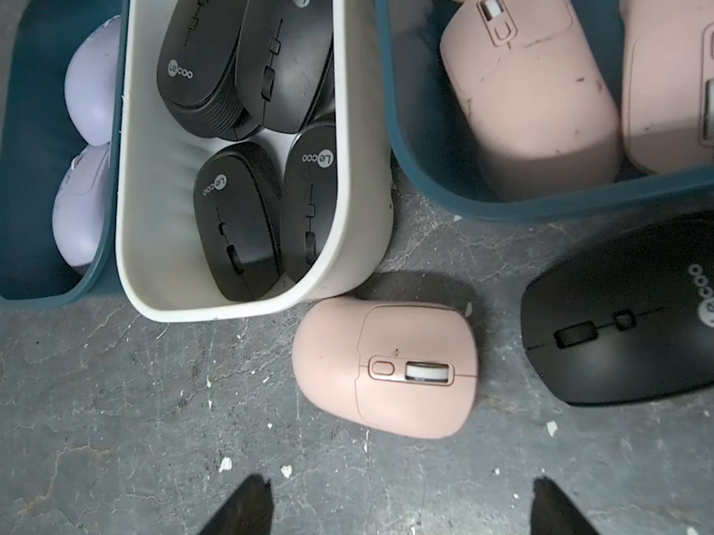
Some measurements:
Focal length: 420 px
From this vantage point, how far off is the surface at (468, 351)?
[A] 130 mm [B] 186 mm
B
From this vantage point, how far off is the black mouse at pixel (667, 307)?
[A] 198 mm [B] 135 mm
B
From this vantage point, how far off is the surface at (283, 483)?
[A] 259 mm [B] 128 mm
A
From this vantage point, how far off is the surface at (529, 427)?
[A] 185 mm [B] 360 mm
A
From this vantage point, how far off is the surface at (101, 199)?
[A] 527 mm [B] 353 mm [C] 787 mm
B
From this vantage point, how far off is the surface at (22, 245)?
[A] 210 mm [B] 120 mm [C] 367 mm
C
